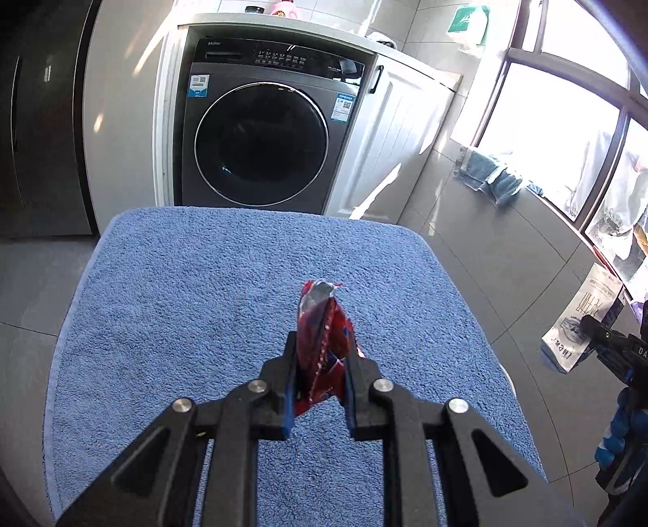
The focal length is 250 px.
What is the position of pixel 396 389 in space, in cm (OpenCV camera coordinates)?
(2.7, 4.1, 7.8)

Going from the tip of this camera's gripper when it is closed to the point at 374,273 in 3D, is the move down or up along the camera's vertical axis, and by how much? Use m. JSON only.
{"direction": "up", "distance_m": 0.034}

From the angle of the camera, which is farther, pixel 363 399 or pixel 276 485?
pixel 276 485

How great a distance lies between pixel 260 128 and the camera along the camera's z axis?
730mm

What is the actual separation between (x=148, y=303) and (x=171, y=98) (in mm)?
792

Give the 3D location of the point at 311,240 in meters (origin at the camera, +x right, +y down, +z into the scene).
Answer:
(-0.015, -0.051, 0.385)

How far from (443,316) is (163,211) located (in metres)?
0.477

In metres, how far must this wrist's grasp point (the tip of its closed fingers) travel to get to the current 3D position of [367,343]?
0.161

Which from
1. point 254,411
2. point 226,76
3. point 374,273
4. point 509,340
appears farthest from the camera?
point 509,340

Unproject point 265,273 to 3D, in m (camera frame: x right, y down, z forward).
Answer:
(-0.071, 0.000, 0.316)

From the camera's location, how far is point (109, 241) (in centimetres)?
26.7

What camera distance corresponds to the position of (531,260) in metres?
0.558

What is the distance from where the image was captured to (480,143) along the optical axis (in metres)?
0.851

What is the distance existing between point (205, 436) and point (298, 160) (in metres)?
0.919

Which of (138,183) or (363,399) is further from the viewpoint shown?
(138,183)

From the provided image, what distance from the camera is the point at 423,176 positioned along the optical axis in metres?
1.039

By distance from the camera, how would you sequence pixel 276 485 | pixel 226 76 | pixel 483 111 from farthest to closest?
pixel 483 111 → pixel 226 76 → pixel 276 485

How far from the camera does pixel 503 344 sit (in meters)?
0.643

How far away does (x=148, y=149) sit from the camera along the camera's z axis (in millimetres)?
611

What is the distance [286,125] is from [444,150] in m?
0.675

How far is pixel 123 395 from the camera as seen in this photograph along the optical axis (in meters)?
0.154

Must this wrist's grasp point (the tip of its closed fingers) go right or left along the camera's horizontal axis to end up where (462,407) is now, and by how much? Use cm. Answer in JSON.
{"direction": "right", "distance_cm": 4.8}

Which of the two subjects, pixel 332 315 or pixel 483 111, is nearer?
pixel 332 315

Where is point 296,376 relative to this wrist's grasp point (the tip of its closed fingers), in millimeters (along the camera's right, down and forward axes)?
(-9, 6, -38)

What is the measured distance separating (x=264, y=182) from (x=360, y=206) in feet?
1.543

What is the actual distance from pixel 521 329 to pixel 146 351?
901 mm

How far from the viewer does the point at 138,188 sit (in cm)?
69.2
